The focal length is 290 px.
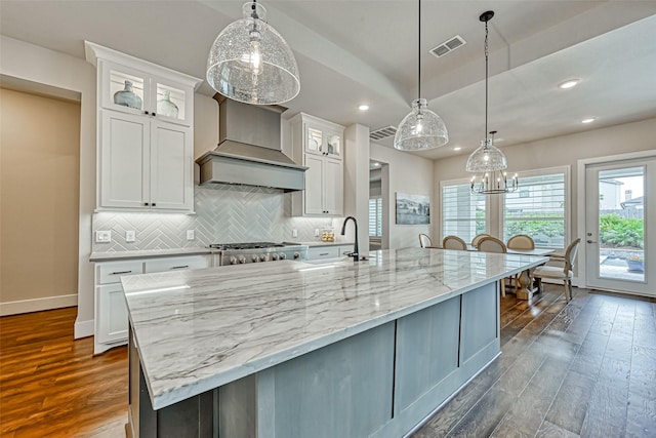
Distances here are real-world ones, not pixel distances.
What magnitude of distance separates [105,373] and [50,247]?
2.84 metres

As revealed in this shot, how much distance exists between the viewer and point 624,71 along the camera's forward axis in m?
3.15

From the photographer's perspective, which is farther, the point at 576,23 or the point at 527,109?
the point at 527,109

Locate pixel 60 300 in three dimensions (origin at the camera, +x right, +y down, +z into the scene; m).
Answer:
(-3.76, 1.14, 4.03)

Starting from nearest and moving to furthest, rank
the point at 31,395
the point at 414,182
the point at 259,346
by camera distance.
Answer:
the point at 259,346 < the point at 31,395 < the point at 414,182

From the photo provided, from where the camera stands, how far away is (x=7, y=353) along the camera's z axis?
8.45 feet

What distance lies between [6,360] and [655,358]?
18.3 ft

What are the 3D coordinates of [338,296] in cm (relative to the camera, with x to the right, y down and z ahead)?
(5, 33, 121)

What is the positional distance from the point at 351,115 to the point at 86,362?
165 inches

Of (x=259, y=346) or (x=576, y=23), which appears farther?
(x=576, y=23)

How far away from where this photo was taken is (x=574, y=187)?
17.2 feet

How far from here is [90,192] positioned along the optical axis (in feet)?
9.80

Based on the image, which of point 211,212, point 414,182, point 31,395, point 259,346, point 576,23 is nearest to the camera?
point 259,346

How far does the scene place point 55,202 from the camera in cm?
400

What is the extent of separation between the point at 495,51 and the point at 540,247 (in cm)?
409

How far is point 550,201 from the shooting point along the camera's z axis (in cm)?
554

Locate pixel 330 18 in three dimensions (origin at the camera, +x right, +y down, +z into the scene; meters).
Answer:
(0.02, -1.92, 2.75)

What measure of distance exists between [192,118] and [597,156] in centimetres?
651

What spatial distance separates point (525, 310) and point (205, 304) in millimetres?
4244

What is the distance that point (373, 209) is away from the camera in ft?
29.6

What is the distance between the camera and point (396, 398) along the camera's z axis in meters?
1.45

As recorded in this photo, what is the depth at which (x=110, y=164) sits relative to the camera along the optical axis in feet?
9.22

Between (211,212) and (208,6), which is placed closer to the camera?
(208,6)
